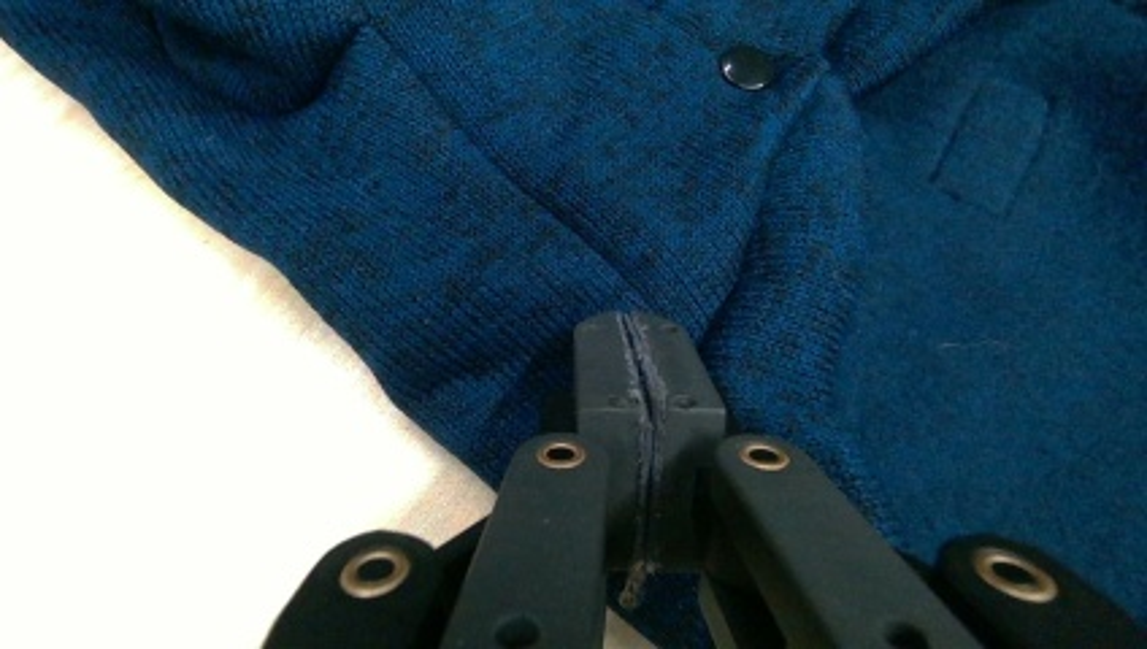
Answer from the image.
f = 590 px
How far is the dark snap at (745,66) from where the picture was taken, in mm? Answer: 134 mm
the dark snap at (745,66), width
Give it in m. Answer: 0.013 m
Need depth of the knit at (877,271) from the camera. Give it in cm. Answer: 11.8 cm
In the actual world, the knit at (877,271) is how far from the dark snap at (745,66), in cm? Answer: 5.5 cm
